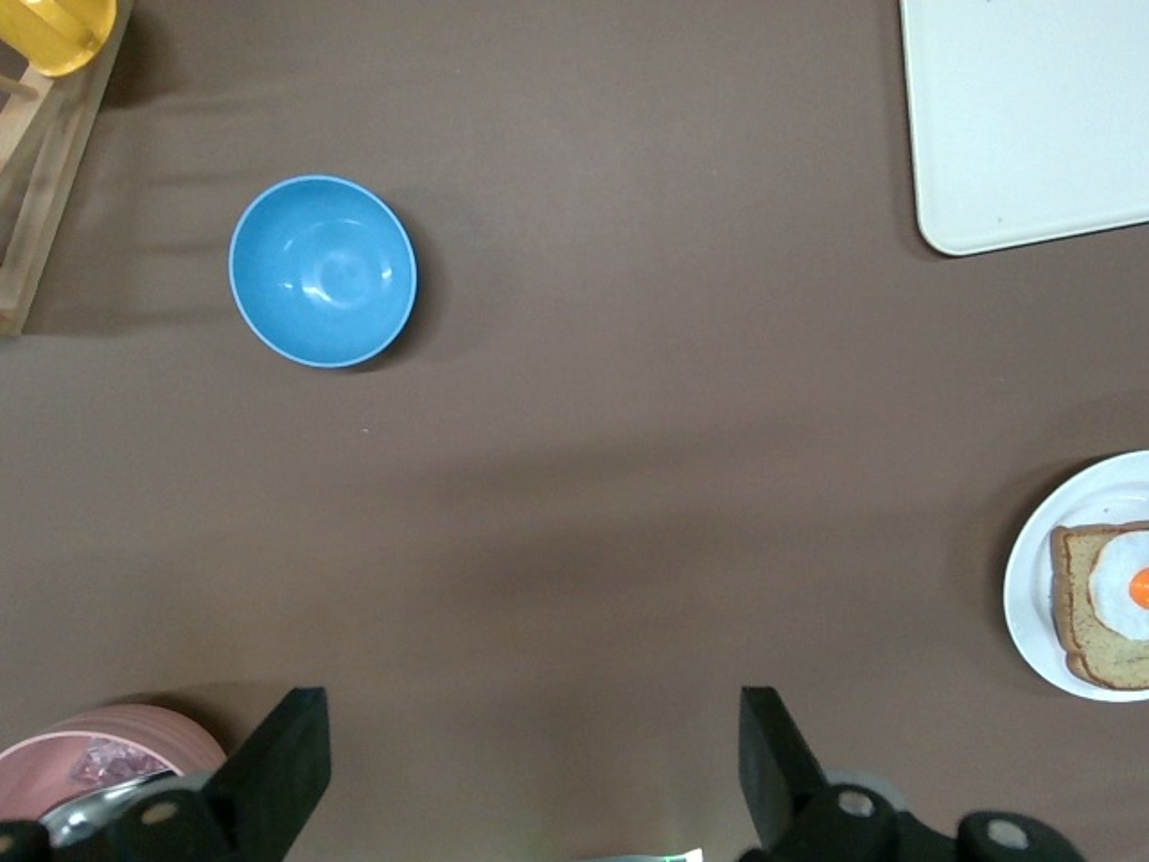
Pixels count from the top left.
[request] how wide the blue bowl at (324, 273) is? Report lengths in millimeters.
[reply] About 136 millimeters, judging by the image.
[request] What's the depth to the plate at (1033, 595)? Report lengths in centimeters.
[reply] 58.3 centimeters or so.
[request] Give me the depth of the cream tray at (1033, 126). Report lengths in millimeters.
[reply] 525 millimeters or so.
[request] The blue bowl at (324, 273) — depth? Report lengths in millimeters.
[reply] Close to 539 millimeters.
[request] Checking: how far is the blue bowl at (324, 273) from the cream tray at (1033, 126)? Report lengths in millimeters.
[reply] 555 millimeters or so.
